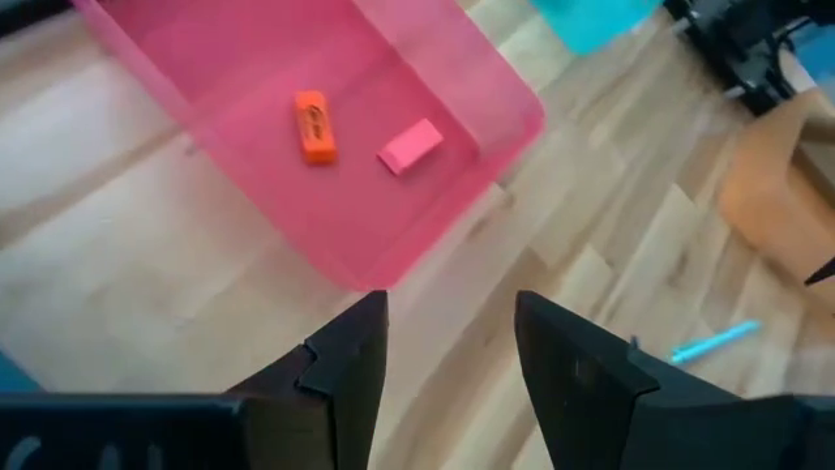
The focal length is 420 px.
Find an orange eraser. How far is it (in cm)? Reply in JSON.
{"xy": [311, 127], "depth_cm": 29.0}
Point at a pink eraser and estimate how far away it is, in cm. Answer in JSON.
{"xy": [410, 146], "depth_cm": 31.7}
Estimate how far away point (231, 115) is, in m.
0.278
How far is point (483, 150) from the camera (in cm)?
35.3
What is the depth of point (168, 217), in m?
0.250
